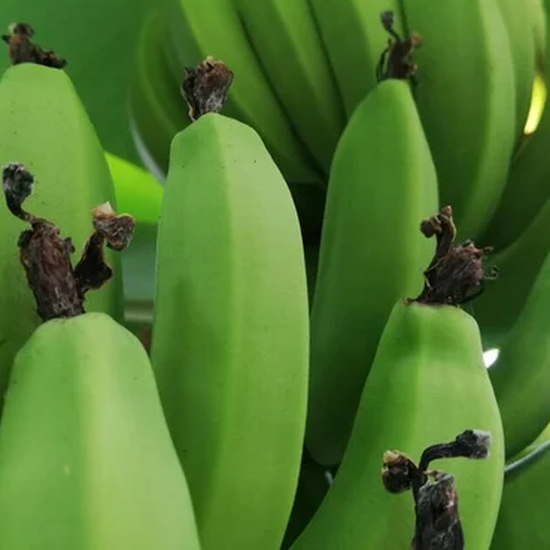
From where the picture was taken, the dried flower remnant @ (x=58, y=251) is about 11.7 in away.
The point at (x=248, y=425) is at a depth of 12.1 in.
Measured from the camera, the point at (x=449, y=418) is 12.7 in away.
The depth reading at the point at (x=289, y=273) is 12.5 in.
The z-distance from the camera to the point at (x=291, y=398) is 12.3 in.
